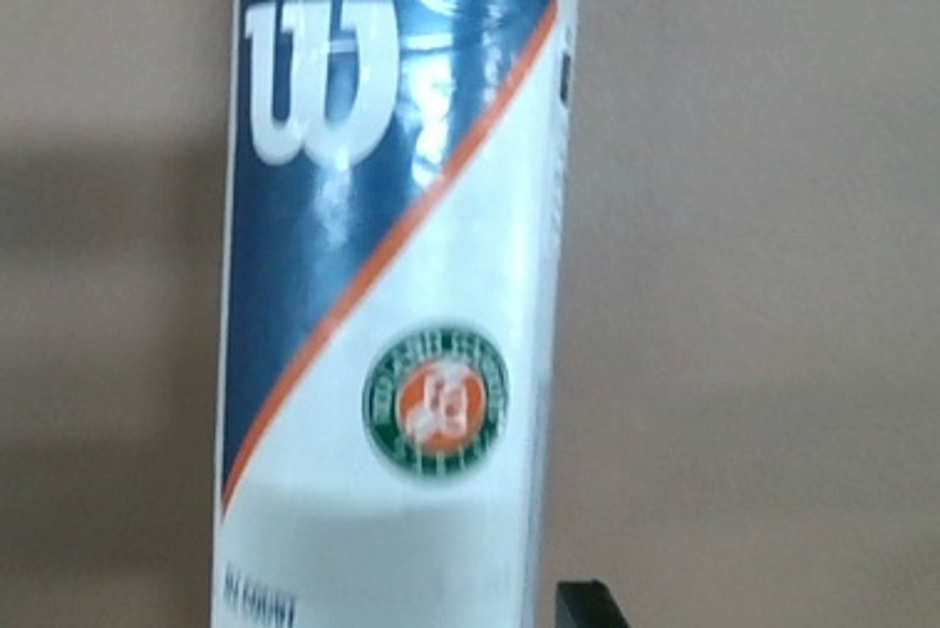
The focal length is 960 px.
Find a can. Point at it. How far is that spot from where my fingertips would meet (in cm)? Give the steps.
Where the fingertips would meet: at (275, 601), depth: about 16.4 cm
Can: at (388, 373), depth: about 17.7 cm
Forward = object depth - fingertip depth = 17.7 - 16.4 = 1.3 cm
Right of the fingertips: about 2.0 cm
Down from the fingertips: about -3.7 cm
Total distance = sqrt(forward^2 + right^2 + down^2) = sqrt(1.3^2 + 2.0^2 + (-3.7)^2) = 4.4 cm
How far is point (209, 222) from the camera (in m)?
0.249
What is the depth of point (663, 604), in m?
0.264
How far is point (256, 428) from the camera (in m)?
0.185
